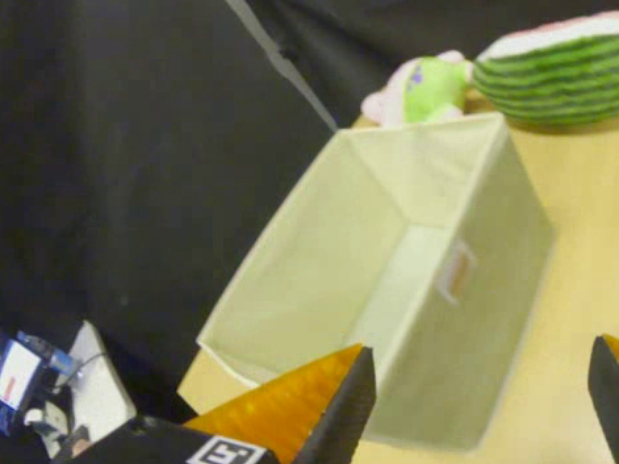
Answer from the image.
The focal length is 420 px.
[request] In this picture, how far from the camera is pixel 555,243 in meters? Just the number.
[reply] 0.370
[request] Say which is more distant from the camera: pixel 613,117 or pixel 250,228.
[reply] pixel 250,228
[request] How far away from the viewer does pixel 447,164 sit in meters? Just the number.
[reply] 0.368
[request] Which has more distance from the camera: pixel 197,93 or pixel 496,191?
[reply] pixel 197,93
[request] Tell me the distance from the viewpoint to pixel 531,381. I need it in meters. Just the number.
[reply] 0.303
